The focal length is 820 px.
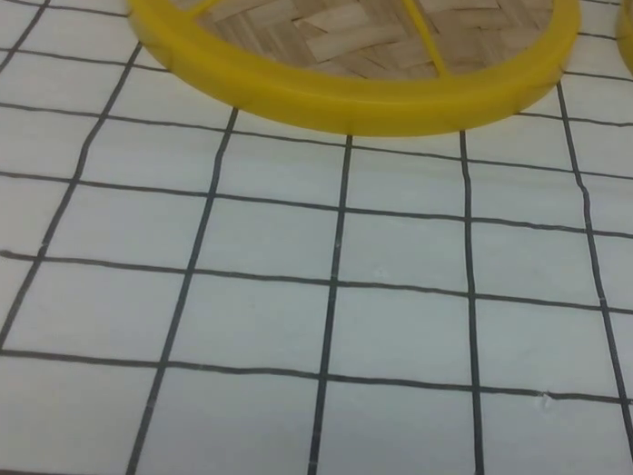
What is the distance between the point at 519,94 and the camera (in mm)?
355

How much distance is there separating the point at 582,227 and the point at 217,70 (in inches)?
6.27

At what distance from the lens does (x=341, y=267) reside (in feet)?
0.937

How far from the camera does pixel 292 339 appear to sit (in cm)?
26.1

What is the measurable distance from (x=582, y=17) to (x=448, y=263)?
21.4cm

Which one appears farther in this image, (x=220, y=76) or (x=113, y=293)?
(x=220, y=76)

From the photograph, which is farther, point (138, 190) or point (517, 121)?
point (517, 121)

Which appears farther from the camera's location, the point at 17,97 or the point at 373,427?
the point at 17,97

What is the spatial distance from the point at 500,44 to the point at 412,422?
19.8 cm

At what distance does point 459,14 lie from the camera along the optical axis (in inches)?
14.68

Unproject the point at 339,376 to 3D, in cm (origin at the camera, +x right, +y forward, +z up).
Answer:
(0.7, 25.1, -4.3)

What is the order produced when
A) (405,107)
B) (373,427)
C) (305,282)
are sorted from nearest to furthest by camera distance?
(373,427) < (305,282) < (405,107)

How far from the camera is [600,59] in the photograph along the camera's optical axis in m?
0.402

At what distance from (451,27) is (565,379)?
0.180m

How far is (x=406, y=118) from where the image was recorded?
33.7cm

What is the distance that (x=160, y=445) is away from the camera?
23.1 centimetres

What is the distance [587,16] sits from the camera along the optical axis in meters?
0.433

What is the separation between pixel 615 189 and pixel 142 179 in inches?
7.31

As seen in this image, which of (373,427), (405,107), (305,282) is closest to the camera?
(373,427)

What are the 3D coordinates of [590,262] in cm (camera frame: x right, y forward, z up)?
(10.1, 29.3, -0.9)

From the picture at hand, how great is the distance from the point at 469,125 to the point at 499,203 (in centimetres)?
4.9

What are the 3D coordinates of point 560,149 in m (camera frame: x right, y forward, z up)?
(0.105, 0.345, 0.038)

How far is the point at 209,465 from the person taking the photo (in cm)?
22.7
